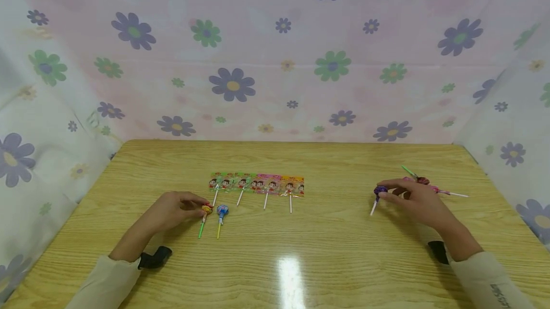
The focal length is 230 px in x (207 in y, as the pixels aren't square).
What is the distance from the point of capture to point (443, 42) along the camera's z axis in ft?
1.34

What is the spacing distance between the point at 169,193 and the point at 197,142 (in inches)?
10.05

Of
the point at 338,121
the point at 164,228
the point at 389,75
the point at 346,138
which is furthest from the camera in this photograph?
the point at 346,138

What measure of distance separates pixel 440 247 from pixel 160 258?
54.0cm

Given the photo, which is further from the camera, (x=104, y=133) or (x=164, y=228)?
(x=104, y=133)

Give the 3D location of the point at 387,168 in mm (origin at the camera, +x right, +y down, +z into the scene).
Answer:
(301, 42, 601)

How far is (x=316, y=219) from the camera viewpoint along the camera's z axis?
0.50 m

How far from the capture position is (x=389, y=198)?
46.9 cm

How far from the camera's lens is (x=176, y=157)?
62.9 centimetres

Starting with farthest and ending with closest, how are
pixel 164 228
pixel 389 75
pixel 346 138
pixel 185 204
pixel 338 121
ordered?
1. pixel 346 138
2. pixel 338 121
3. pixel 185 204
4. pixel 389 75
5. pixel 164 228

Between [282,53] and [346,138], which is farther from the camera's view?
[346,138]

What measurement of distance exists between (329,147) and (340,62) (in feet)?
0.91

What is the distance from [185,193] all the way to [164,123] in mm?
253

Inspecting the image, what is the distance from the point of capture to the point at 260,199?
20.87 inches

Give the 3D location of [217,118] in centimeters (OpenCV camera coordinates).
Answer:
(-14.8, -10.4, 58.1)

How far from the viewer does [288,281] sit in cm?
41.7

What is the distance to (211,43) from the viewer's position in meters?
0.41

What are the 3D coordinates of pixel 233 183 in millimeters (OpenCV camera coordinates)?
(-102, 80, 559)

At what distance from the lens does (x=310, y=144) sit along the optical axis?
656 millimetres

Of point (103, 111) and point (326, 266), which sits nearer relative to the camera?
point (326, 266)

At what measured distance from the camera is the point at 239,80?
47.3cm

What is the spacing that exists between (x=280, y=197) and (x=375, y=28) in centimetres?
42.0

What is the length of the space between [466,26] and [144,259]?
72.1 cm
